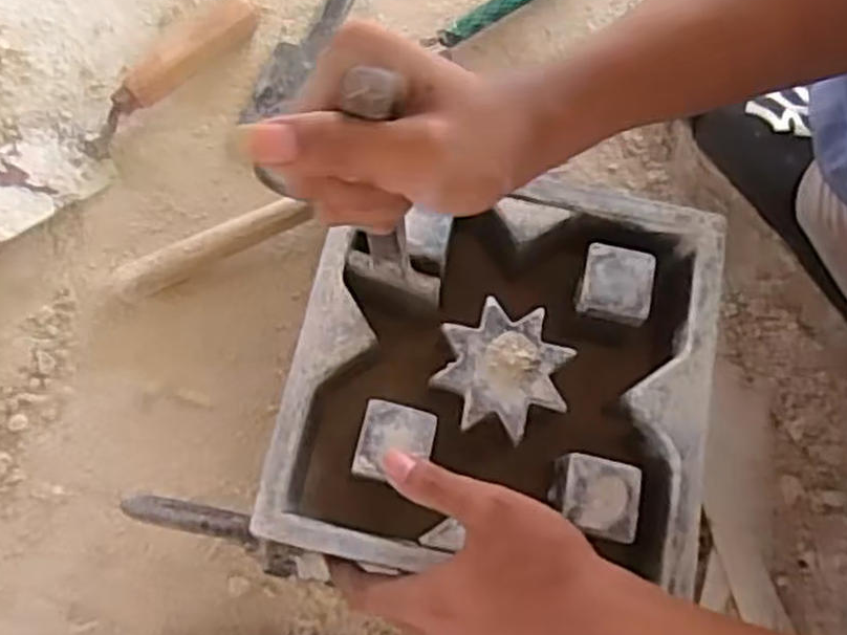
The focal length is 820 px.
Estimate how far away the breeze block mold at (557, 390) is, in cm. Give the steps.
Edges: (280, 399), (709, 399)
True size ≈ 25.8 cm
Size in pixels = 709 - 280 = 429 px
Distance from the camera = focal length · true size / size in pixels = 820 · 25.8 / 429 = 49.3 cm
